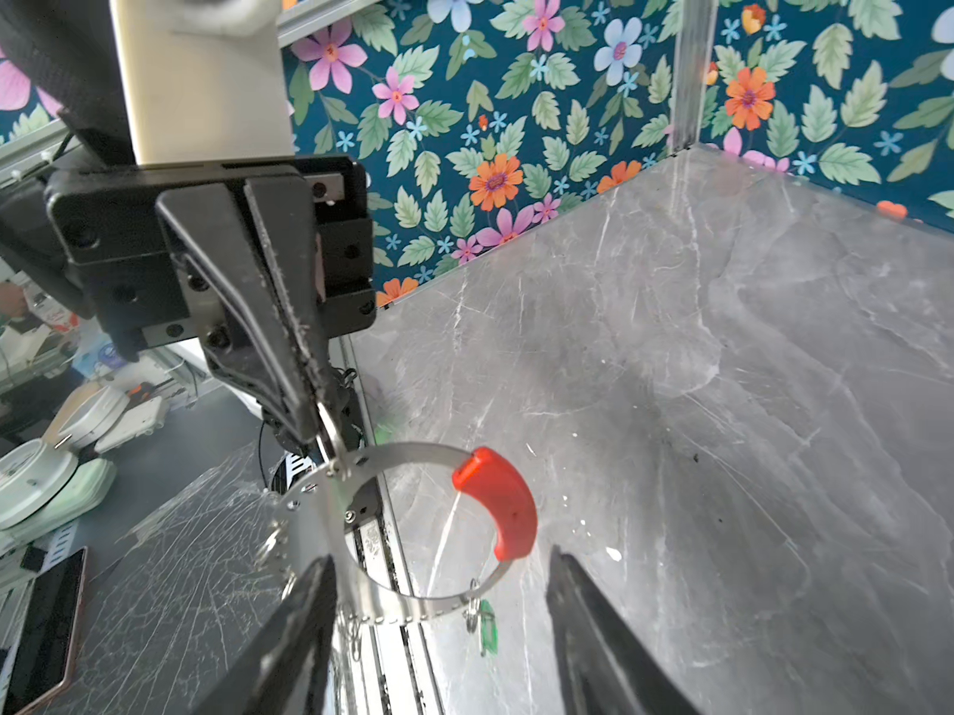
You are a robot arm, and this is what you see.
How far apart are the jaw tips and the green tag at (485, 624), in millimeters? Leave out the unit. 315
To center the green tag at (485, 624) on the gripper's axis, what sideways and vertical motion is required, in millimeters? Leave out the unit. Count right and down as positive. (41, 274)
